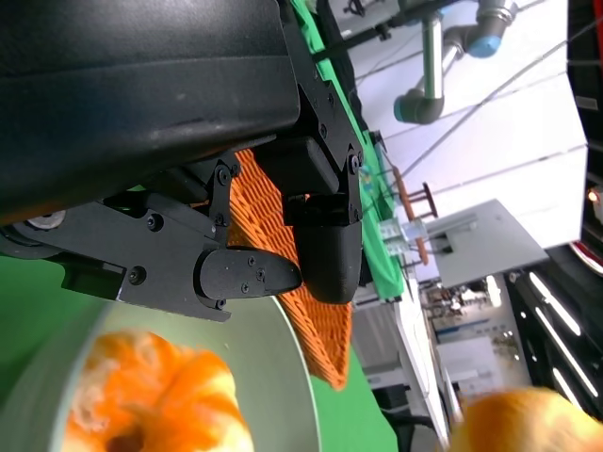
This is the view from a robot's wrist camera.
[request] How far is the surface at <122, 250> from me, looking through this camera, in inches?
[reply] Looks like 3.6 inches.
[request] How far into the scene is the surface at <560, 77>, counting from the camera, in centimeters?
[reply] The surface at <560, 77> sits about 175.4 centimeters away.
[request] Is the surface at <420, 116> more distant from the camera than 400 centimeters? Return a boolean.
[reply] False
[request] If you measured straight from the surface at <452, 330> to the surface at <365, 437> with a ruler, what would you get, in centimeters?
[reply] I get 570.6 centimeters.
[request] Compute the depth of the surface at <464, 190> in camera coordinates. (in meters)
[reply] 2.060 meters from the camera.
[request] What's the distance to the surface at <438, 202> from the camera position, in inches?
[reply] The surface at <438, 202> sits about 83.2 inches away.
